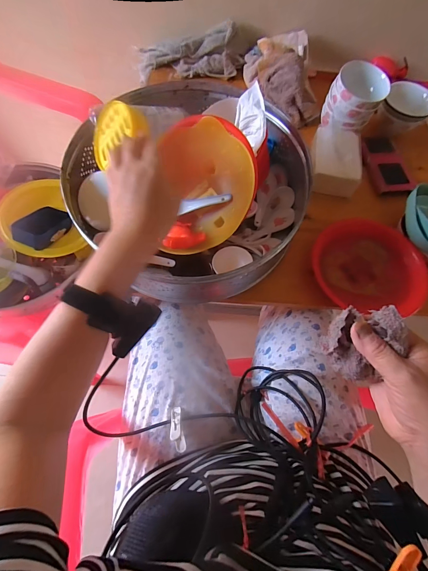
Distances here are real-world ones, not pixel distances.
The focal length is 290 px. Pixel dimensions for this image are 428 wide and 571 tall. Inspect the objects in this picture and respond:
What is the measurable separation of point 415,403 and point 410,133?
653mm

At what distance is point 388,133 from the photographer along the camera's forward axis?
0.66 m

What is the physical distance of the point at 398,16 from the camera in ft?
3.80

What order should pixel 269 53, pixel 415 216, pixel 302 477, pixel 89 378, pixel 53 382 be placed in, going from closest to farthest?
pixel 53 382
pixel 89 378
pixel 302 477
pixel 415 216
pixel 269 53

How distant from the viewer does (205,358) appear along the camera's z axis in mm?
484

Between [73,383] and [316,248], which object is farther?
[316,248]

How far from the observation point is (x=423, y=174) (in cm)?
65.7

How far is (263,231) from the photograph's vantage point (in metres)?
0.52

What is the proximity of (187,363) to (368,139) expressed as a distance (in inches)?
26.09

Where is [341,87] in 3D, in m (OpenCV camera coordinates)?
(0.244, -0.379, 0.558)

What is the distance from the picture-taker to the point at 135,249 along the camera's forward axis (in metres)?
0.30

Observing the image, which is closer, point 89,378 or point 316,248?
point 89,378

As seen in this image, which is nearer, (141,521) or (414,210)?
(141,521)

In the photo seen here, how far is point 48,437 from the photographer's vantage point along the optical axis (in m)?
0.26

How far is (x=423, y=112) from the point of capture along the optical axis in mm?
656

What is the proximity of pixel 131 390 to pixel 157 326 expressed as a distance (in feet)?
0.36

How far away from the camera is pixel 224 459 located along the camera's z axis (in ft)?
1.30

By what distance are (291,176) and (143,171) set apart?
1.069ft

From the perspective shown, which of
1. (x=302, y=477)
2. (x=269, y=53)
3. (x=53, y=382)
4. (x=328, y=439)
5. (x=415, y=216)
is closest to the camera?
(x=53, y=382)

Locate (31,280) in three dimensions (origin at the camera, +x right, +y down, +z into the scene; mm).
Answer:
(-340, -9, 544)

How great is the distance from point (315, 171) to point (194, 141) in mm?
248

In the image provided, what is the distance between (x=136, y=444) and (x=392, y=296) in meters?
0.47

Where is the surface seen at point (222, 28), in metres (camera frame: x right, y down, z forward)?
(0.022, -0.624, 0.711)
